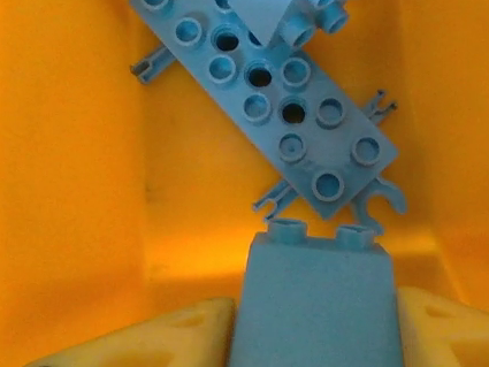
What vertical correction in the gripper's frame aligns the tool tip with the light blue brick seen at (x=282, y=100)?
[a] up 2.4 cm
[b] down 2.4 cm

[a] up 2.4 cm

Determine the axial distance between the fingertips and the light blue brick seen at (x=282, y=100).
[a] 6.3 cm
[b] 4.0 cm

[a] 6.3 cm

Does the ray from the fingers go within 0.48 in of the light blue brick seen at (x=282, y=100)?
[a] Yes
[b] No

[b] No

